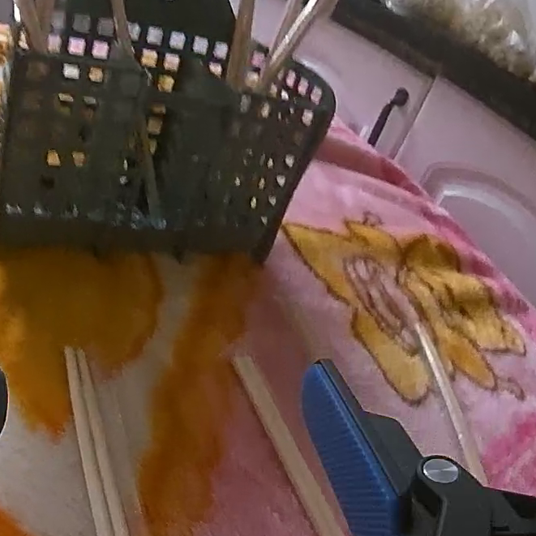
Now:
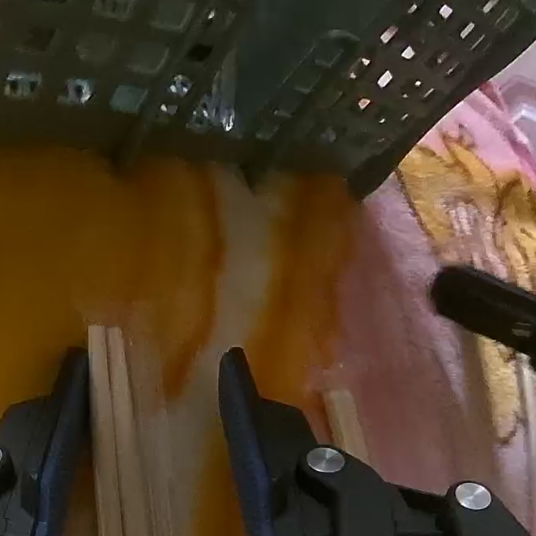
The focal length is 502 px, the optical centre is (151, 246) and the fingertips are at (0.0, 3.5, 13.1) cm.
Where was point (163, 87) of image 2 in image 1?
[113, 204]
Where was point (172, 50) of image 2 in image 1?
[112, 184]
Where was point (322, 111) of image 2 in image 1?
[207, 206]
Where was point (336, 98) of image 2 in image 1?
[211, 196]
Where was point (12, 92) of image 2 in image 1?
[38, 213]
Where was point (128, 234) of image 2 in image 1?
[104, 284]
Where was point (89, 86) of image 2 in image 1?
[75, 207]
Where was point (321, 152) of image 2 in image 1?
[218, 233]
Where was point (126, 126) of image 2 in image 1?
[98, 228]
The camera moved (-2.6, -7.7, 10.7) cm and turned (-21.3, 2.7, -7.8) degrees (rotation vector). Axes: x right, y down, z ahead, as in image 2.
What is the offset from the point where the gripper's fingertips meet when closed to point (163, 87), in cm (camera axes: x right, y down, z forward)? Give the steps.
Same point in image 1: (113, 204)
Lens distortion: small
With the camera's turn undone = (113, 204) rotated by (21.3, -2.7, 7.8) degrees = (104, -7)
Shift in y = -7 - 87 = -94 px
Pixels from centre = -7 - 246 = -253 px
Depth = (focal length * move down - pixels from centre * move ahead) / shift = (502 * (-7.7) - (-253) * 10.7) / (-94) = (-3865.4 - (-2707.1)) / (-94) = -1158.3 / (-94) = 12.3 cm
Right of the camera = (x - centre x) * depth / focal length = (163 - 151) * 12.3 / 502 = 0.3 cm
Down from the camera = (y - centre y) * depth / focal length = (87 - 246) * 12.3 / 502 = -3.9 cm
Offset = (right, down, depth) - fingertips = (0.3, -3.9, 12.3) - (0.0, 3.5, 13.1) = (0.3, -7.4, -0.8) cm
If I closed now, would that point be between the fingertips? no
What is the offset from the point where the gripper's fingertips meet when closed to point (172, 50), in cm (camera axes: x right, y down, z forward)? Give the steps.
Same point in image 1: (112, 184)
Lens distortion: too large to triangulate
Depth by eye: about 11.8 cm
Right of the camera: about 0.5 cm
Down from the camera: about -4.9 cm
Offset = (right, down, depth) - fingertips = (0.5, -4.9, 11.8) - (0.0, 3.5, 13.1) = (0.5, -8.4, -1.3) cm
If I closed now, would that point be between the fingertips? no
